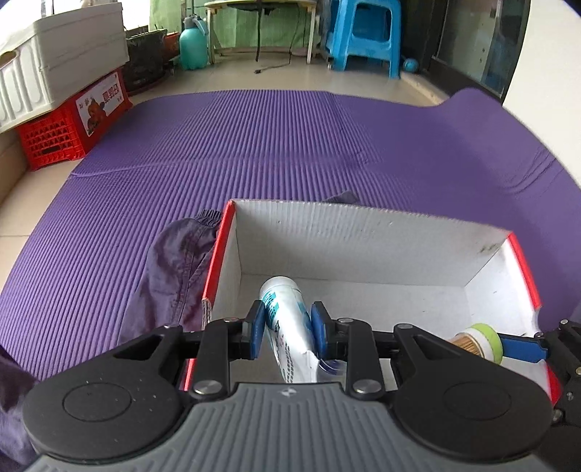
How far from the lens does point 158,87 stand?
2.716ft

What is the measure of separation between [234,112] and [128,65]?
0.576 m

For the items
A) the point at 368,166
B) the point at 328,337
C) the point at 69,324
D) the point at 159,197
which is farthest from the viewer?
the point at 368,166

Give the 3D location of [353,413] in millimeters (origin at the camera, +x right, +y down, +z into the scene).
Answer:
(14, 38, 50)

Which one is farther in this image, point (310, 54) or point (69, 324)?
point (310, 54)

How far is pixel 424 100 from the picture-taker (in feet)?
2.868

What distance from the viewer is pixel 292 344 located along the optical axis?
0.118 metres

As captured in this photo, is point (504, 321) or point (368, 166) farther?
point (368, 166)

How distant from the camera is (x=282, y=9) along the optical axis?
103.8 centimetres

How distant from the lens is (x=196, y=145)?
49.8cm

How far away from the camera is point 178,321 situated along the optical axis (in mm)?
249

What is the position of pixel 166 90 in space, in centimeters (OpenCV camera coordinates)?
(-43.8, -54.2, 79.4)

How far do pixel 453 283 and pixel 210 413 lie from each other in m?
0.316

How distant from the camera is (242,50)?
1200 mm

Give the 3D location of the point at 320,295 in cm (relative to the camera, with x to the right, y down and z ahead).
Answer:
(3.3, 5.6, 27.5)

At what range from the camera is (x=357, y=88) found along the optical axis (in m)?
0.847

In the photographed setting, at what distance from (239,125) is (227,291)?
1.532 feet

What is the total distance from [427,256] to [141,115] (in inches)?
30.05

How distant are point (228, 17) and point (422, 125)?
49.73 inches

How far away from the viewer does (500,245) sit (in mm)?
221

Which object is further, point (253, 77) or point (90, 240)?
point (253, 77)

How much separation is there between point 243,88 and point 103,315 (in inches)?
30.97

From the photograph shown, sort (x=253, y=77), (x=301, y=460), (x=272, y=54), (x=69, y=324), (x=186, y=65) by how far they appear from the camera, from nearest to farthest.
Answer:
(x=301, y=460), (x=69, y=324), (x=253, y=77), (x=186, y=65), (x=272, y=54)
